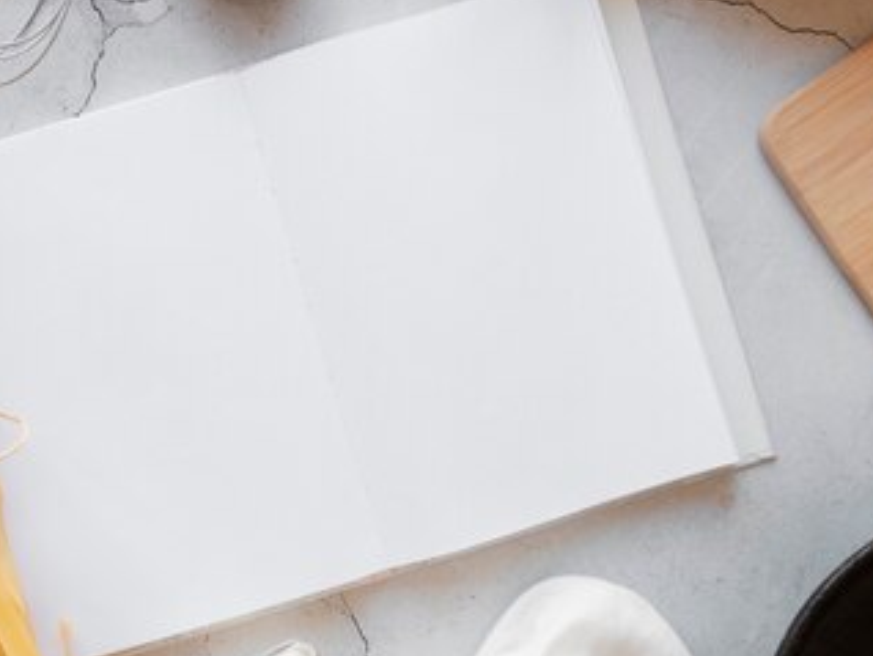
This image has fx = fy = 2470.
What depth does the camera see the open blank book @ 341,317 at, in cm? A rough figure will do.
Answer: 101cm
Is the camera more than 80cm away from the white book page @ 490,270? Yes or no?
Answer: Yes
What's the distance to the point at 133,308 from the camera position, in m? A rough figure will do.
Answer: 1.01m
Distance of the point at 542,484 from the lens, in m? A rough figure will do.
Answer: 1.01m
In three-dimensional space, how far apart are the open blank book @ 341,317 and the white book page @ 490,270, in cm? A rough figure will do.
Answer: 6cm
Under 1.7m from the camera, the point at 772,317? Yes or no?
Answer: Yes
